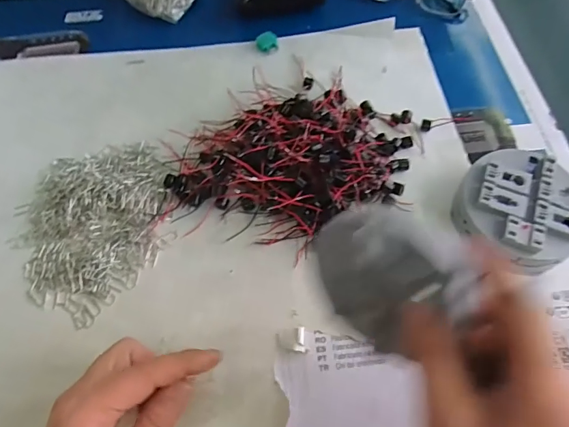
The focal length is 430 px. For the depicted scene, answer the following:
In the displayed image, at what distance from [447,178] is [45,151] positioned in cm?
40.1

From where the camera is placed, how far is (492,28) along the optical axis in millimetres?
513

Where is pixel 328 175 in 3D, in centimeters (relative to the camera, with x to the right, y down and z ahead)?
(4.0, -3.4, 38.8)

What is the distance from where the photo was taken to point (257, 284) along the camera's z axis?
369mm

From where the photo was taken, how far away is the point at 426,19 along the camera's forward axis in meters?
0.518

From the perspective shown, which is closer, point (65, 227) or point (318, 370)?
point (318, 370)

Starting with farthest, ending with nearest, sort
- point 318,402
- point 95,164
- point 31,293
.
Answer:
point 95,164 → point 31,293 → point 318,402

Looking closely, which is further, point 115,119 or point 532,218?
point 115,119

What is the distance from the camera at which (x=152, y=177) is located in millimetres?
415

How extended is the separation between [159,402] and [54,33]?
469 millimetres

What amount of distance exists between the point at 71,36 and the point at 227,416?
46.8 centimetres

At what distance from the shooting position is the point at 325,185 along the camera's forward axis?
0.383 m

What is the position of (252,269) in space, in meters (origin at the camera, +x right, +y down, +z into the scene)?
(-0.028, 0.049, 0.376)

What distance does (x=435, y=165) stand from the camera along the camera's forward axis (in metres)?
0.421

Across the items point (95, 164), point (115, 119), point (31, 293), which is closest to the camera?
point (31, 293)

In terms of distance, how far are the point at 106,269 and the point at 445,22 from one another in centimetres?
46.6

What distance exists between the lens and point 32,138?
440mm

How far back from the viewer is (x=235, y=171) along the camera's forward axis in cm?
40.4

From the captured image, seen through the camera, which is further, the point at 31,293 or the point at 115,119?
the point at 115,119

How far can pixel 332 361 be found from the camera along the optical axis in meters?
0.337

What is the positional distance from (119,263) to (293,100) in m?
0.224

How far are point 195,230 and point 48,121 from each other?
208mm

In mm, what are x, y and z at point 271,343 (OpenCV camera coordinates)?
(-11, 104, 345)
